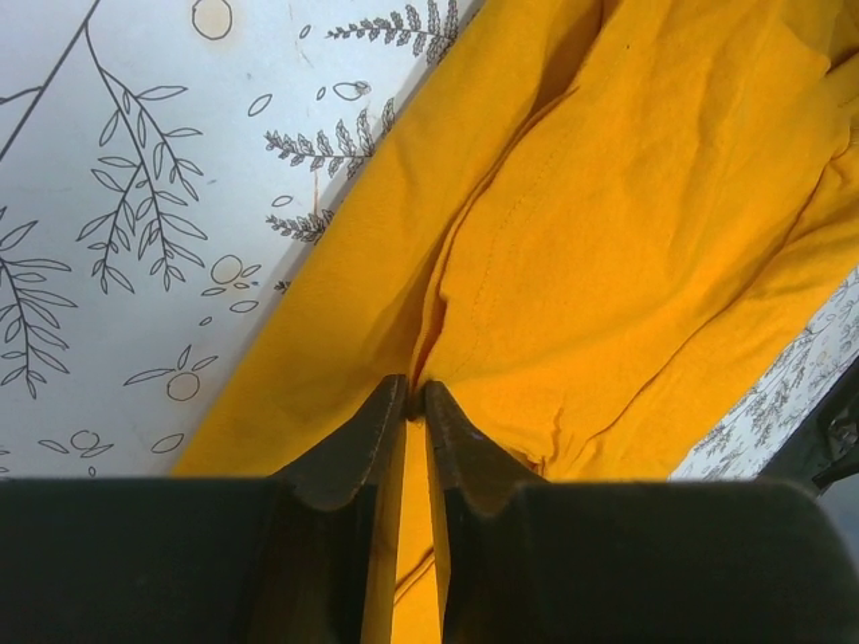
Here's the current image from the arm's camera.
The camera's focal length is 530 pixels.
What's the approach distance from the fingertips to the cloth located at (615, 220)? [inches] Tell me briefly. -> The cloth is 2.3 inches ahead.
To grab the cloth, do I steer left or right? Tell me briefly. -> Right.
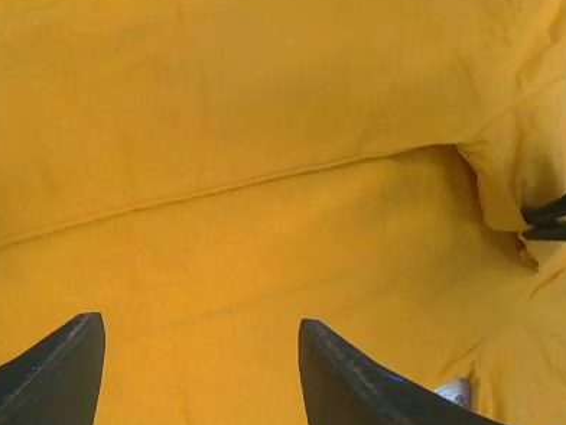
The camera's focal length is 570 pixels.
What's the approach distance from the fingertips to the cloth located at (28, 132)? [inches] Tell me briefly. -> The cloth is 5.0 inches ahead.
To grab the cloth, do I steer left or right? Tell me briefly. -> Left.
